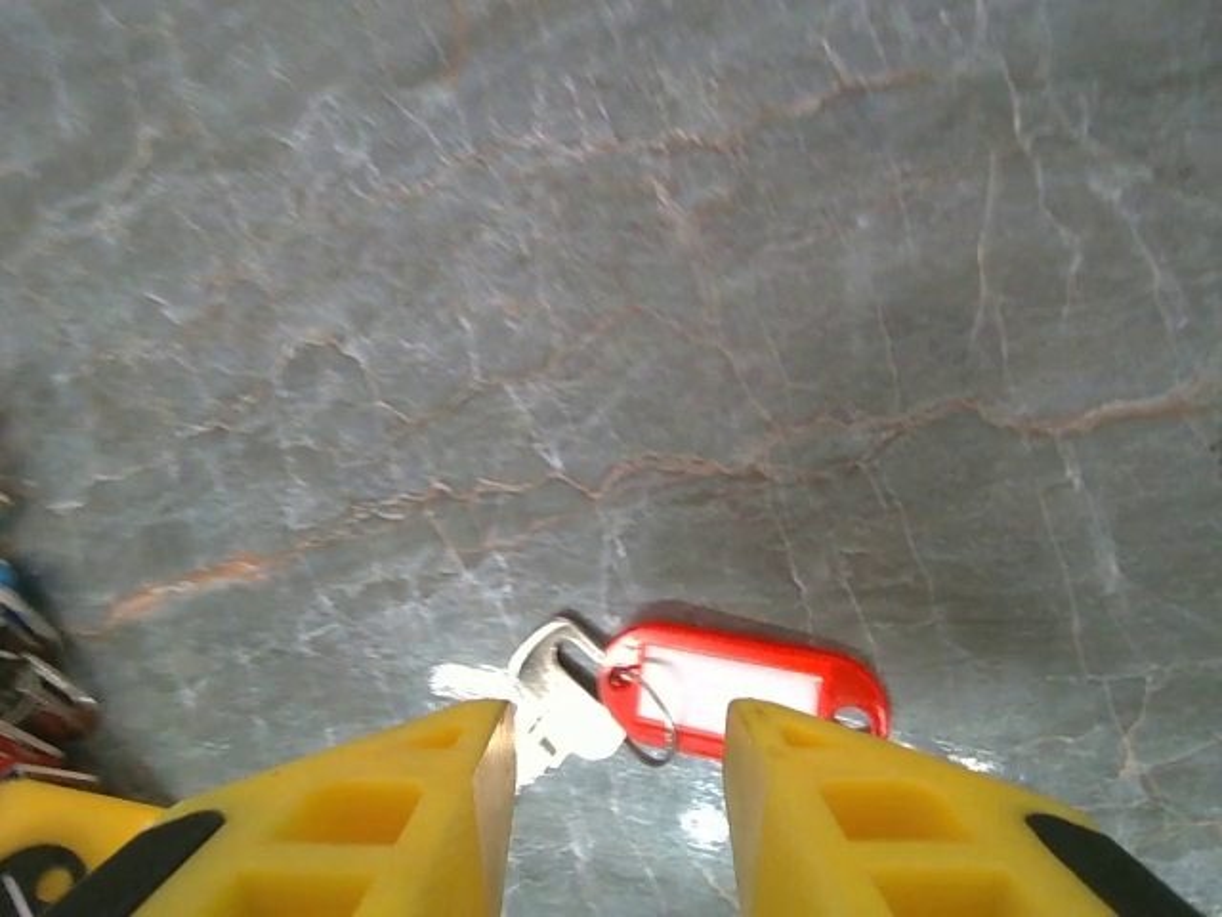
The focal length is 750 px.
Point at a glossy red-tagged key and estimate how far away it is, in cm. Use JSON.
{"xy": [684, 669], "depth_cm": 13.0}
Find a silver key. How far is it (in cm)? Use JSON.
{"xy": [562, 725], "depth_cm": 14.1}
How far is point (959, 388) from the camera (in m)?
0.113
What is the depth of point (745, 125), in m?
0.120
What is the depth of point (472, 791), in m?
0.070
